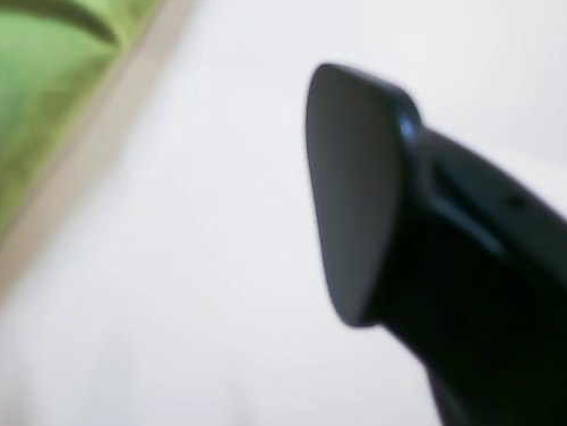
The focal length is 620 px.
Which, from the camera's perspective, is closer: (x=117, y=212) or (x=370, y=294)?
(x=370, y=294)

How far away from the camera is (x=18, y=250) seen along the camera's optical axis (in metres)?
0.18

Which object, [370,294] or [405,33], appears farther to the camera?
[405,33]

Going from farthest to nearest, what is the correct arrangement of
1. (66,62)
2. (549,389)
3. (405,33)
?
(405,33), (66,62), (549,389)

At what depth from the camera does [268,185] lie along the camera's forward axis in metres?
0.21

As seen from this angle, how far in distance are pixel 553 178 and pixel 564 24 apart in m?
0.06

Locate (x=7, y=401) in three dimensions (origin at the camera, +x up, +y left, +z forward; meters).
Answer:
(-0.056, 0.081, 0.177)

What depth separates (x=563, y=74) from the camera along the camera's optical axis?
0.25m

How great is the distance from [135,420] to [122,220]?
2.39 inches

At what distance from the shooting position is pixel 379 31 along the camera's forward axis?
222mm

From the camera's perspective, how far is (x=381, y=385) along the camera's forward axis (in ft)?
0.74

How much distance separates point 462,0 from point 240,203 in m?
0.11

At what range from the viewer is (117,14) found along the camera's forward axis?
0.553 feet

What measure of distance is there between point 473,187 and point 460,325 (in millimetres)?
16

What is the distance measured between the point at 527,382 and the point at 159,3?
16.0 cm

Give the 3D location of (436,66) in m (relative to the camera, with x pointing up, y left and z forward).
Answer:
(0.052, -0.052, 0.230)

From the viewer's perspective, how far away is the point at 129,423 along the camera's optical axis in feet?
0.62

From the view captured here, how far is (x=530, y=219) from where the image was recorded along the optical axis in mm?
76

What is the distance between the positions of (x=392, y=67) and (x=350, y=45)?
0.02 meters

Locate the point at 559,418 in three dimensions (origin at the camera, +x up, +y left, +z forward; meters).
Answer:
(-0.020, -0.026, 0.070)

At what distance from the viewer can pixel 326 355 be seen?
21.6cm

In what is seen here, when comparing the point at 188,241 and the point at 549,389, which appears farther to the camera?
the point at 188,241

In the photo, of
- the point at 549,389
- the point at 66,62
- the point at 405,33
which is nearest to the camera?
the point at 549,389
